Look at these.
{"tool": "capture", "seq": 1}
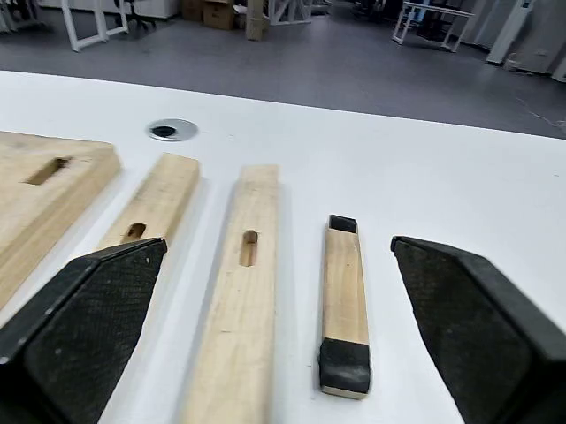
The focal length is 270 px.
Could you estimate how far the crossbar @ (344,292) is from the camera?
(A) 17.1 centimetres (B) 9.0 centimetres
A

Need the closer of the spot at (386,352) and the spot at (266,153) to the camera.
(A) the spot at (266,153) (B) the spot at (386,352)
B

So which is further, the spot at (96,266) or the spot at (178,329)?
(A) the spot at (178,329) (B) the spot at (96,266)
A

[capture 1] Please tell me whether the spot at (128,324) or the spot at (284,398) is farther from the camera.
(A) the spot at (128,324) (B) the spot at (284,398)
B

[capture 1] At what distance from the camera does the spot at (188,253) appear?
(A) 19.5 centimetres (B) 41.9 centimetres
A

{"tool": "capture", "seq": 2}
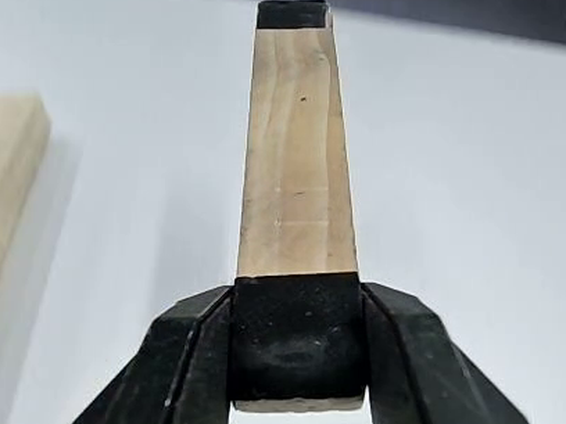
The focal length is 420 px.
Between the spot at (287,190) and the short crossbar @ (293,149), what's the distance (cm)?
1.6 centimetres

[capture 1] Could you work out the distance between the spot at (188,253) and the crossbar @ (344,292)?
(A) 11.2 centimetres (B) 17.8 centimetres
A

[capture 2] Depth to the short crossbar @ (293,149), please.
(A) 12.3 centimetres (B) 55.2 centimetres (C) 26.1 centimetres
A

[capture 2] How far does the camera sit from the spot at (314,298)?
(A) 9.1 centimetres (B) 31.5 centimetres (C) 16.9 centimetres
A

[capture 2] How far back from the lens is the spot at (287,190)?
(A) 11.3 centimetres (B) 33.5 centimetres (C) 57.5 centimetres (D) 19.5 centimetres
A

